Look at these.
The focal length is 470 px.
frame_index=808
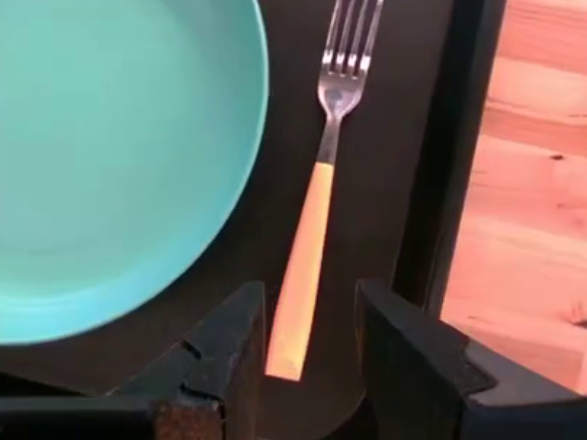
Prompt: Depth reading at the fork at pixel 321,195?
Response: 242 millimetres

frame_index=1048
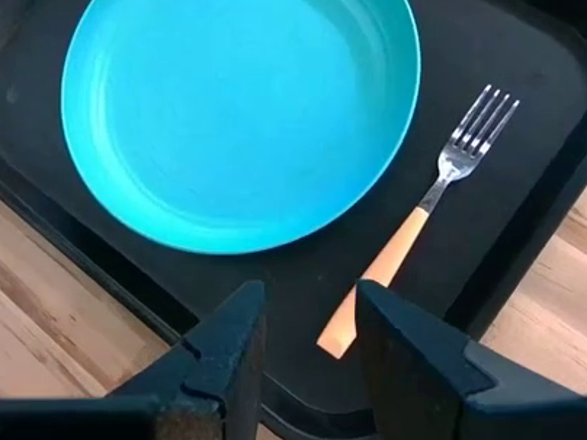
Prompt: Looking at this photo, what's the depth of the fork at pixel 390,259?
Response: 305 millimetres

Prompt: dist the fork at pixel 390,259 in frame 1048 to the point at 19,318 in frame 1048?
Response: 279 millimetres

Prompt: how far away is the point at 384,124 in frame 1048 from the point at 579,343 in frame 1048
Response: 183 millimetres

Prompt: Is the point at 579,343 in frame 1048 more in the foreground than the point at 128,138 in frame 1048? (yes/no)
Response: yes

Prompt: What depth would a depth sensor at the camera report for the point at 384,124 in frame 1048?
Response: 317 millimetres

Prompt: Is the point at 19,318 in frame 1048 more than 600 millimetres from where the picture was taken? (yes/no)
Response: no

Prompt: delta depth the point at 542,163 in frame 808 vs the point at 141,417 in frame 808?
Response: 227 millimetres

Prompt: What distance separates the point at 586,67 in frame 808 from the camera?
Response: 263 millimetres

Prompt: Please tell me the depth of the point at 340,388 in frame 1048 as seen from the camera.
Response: 310 millimetres

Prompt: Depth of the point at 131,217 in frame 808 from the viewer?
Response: 246 millimetres

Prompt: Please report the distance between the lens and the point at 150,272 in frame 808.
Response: 227 millimetres

